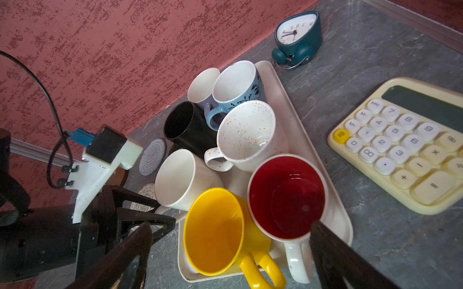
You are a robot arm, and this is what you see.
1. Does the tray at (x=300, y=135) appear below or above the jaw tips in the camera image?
Above
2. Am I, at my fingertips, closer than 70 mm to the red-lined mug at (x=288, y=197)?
No
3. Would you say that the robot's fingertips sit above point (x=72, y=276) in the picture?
Yes
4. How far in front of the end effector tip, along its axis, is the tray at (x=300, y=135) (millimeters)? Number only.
185
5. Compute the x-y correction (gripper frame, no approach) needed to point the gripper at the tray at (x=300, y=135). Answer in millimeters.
right by 124 / down by 28
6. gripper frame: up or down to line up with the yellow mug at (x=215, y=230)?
down
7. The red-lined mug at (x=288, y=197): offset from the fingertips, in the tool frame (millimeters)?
right by 89 / down by 89 / forward by 113
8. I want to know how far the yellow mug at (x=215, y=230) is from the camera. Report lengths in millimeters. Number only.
238
